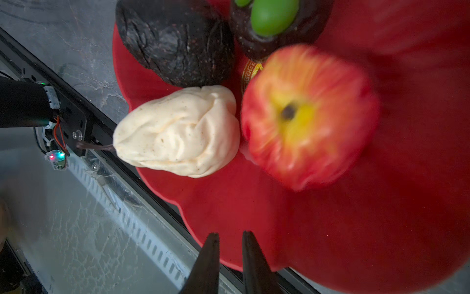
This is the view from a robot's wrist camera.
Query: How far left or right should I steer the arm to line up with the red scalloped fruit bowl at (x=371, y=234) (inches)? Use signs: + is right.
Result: 3.2
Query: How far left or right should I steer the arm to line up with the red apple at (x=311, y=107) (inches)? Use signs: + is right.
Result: 1.4
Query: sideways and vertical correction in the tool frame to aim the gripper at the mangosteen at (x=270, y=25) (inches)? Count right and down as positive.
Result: (0.9, -4.0)
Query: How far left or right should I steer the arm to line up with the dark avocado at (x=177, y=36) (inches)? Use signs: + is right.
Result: -1.2
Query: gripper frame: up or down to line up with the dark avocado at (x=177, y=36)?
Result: up
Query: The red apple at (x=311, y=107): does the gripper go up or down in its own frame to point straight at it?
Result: up
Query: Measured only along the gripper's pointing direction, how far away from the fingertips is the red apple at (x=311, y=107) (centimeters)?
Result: 0.6
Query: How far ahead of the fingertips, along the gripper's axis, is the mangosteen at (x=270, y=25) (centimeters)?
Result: 4.2
